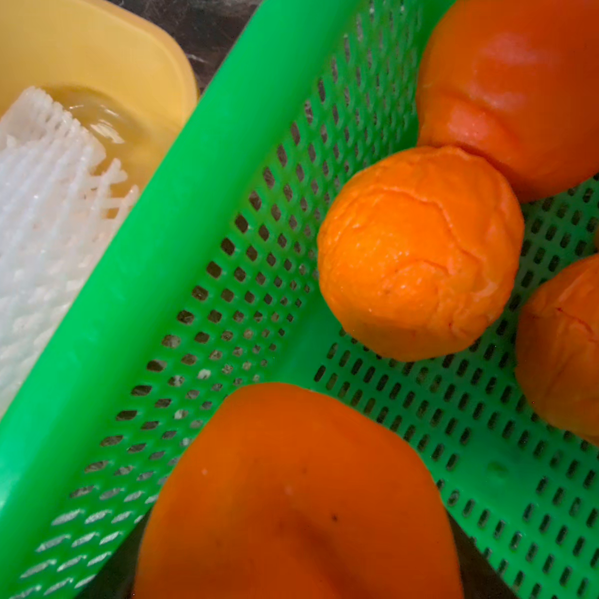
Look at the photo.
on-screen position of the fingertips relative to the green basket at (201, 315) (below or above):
below
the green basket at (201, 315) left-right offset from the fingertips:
left by 2.7cm
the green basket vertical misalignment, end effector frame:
up by 4.2cm
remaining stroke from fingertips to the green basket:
2.5cm
